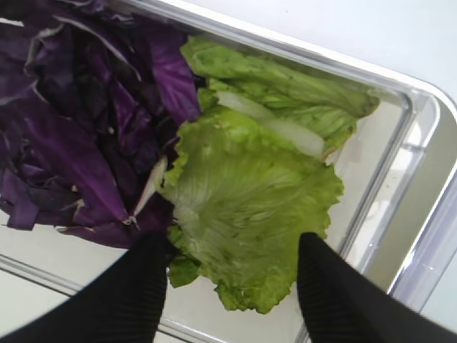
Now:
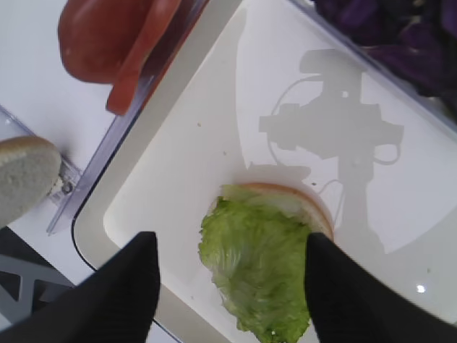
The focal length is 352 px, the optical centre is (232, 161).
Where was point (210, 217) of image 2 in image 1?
out of view
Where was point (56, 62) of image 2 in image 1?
out of view
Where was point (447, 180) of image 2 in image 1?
[204, 305]
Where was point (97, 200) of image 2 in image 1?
out of view
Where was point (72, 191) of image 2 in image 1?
out of view
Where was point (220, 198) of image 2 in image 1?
out of view
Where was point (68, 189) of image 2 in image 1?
out of view
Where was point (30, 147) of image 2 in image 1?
out of view
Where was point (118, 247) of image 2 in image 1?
out of view
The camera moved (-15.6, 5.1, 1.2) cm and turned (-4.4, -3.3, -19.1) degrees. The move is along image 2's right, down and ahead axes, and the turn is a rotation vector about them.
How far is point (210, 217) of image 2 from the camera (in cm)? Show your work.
In image 1: out of view, so can't triangulate
Estimated depth: about 23.3 cm
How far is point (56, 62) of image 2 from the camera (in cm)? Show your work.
In image 1: out of view, so can't triangulate
Estimated depth: about 25.9 cm
